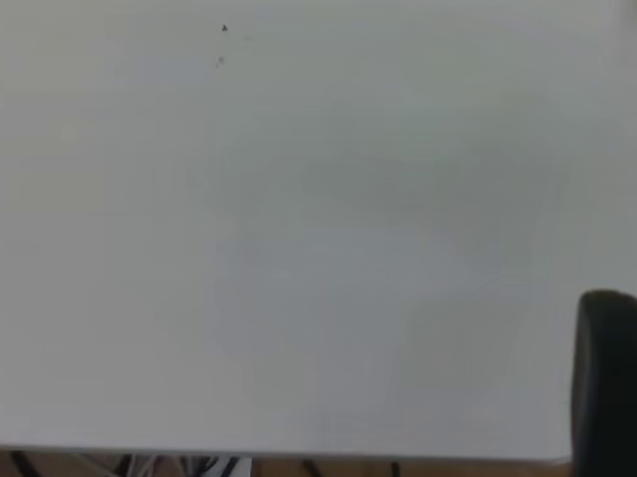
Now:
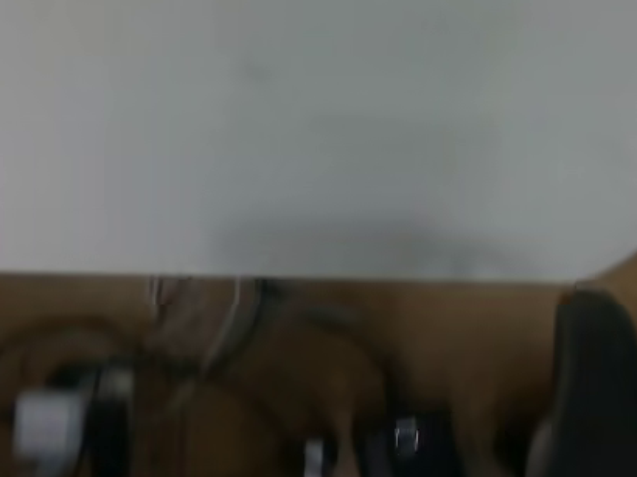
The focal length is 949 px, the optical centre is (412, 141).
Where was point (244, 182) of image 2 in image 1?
[234, 354]
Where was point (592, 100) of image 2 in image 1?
[570, 282]
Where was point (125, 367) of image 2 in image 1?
out of view
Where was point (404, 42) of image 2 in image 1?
[394, 227]
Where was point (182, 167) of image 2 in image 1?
[174, 339]
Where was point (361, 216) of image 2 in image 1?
[347, 390]
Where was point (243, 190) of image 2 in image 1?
[232, 362]
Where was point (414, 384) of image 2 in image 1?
out of view
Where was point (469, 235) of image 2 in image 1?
[455, 410]
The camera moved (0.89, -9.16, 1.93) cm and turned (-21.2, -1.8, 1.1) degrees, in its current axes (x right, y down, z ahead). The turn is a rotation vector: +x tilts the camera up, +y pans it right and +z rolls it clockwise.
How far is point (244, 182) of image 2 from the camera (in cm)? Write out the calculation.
In image 1: (234, 354)
Lens distortion: small
With the camera's turn undone = (234, 354) rotated by (21.2, 1.8, -1.1) degrees = (268, 1)
Disparity in y = 1 − 182 = -181 px
Pixels from centre = 1 − 141 = -140 px
Depth = (focal length × move down − pixels from centre × move ahead) ÷ disparity = (949 × (-9.16) − (-140) × 1.93) ÷ (-181) = (-8692.84 − (-270.2)) ÷ (-181) = -8422.64 ÷ (-181) = 46.5 cm
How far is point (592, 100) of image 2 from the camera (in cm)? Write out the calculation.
In image 1: (570, 282)
Lens distortion: small
With the camera's turn undone = (570, 282) rotated by (21.2, 1.8, -1.1) degrees = (603, -77)
Disparity in y = -77 − 100 = -177 px
Pixels from centre = -77 − 141 = -218 px
Depth = (focal length × move down − pixels from centre × move ahead) ÷ disparity = (949 × (-9.16) − (-218) × 1.93) ÷ (-177) = (-8692.84 − (-420.74)) ÷ (-177) = -8272.1 ÷ (-177) = 46.7 cm
